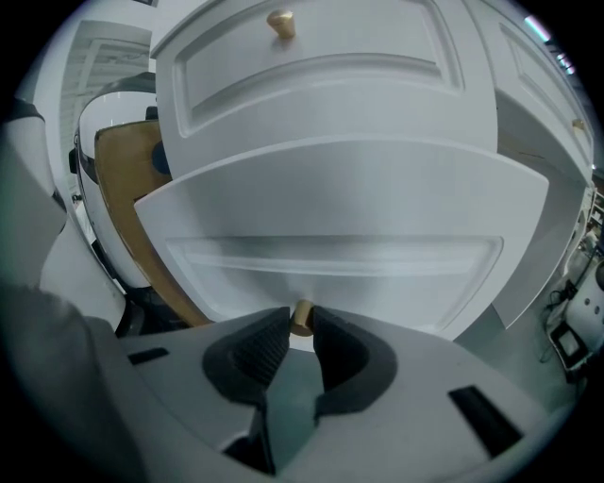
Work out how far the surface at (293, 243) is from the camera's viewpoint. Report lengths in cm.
about 9.9 centimetres
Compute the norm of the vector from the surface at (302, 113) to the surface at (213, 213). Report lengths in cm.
about 10.7 centimetres
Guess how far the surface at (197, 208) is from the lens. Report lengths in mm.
about 101 millimetres
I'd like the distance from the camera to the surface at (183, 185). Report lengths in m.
about 0.094 metres
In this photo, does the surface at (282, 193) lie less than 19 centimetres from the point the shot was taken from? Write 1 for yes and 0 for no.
1
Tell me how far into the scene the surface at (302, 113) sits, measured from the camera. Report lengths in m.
about 0.093 metres
